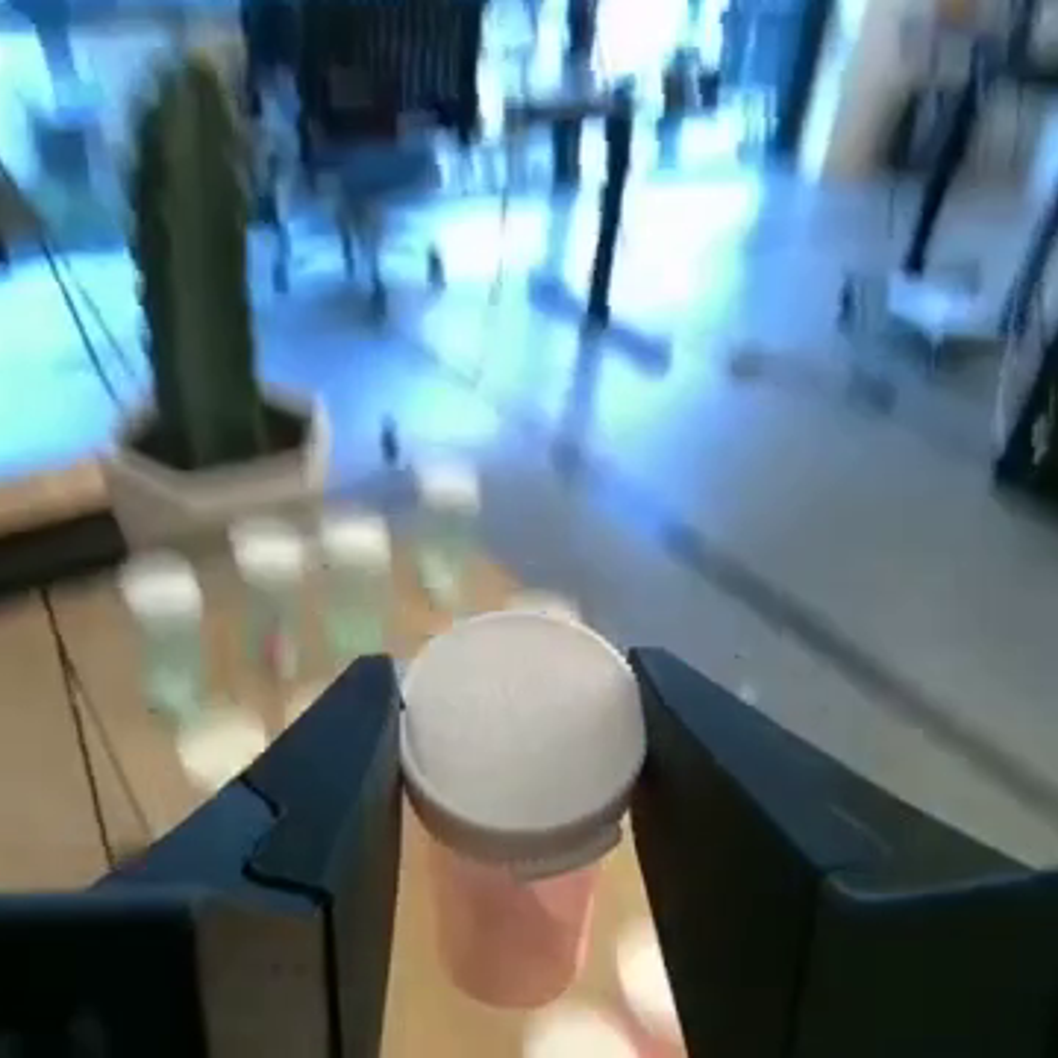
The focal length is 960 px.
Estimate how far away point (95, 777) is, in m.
0.532
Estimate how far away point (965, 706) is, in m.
1.828
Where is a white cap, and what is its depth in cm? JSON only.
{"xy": [518, 724], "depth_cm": 9.3}
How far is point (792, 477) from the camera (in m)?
2.526
